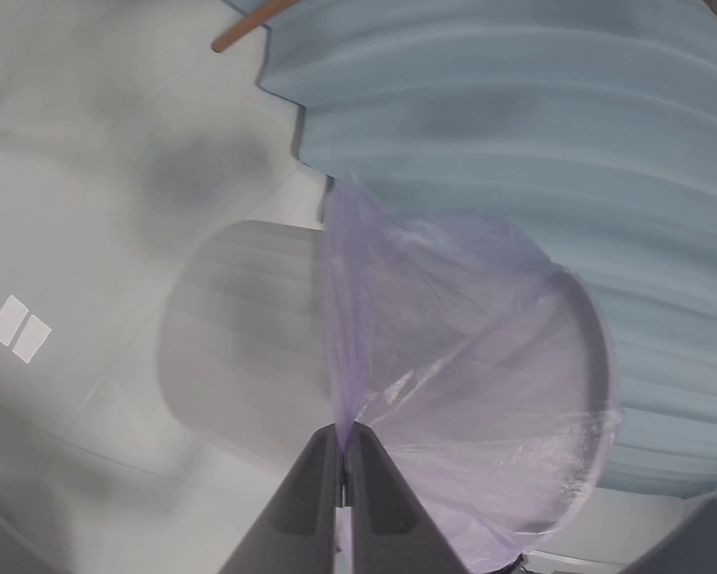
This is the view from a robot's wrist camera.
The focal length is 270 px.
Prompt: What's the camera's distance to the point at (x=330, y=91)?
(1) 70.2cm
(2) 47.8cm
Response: 2

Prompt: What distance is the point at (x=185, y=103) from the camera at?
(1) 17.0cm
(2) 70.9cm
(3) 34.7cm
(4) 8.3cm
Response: 3

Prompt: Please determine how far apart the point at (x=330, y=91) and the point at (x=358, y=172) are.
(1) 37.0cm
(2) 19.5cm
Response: 2

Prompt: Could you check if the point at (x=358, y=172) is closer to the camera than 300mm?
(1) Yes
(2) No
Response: 2

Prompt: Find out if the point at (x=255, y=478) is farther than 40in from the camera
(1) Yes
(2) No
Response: 2

